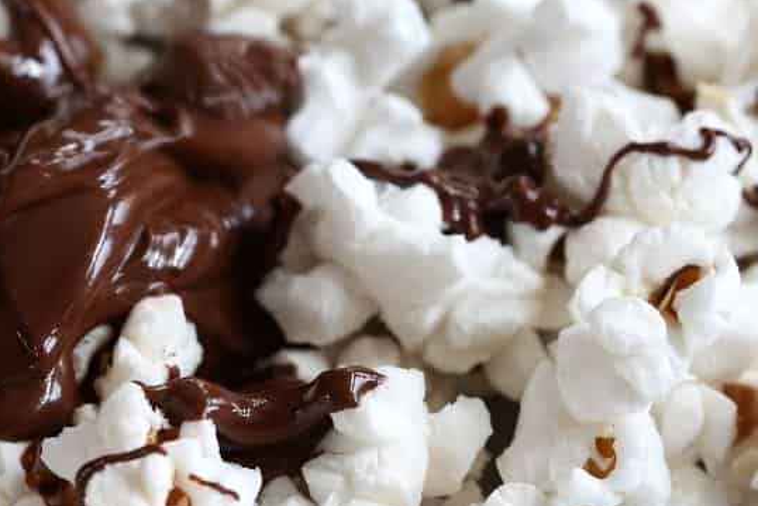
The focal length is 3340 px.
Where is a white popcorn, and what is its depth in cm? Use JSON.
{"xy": [405, 269], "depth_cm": 38.8}
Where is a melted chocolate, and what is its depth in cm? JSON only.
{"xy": [21, 255], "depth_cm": 38.3}
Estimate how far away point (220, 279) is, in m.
0.397
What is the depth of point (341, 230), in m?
0.392
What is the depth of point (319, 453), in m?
0.377
